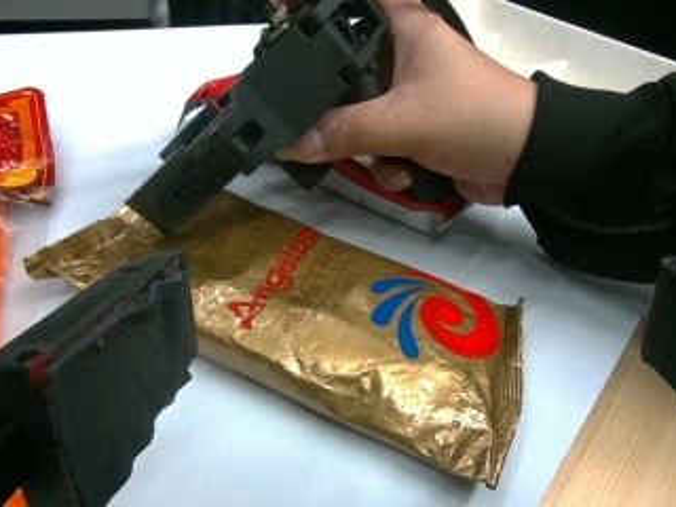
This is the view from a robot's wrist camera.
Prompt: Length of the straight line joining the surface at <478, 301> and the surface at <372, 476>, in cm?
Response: I get 9.0 cm.

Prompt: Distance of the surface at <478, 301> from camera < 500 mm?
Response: yes

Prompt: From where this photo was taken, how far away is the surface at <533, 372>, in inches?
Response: Looks like 8.1 in.

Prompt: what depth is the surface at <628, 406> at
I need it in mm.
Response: The camera is 216 mm from the surface at <628, 406>.

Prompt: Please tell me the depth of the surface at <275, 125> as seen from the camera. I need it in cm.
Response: Depth: 17.8 cm.

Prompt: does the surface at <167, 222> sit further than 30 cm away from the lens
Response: no

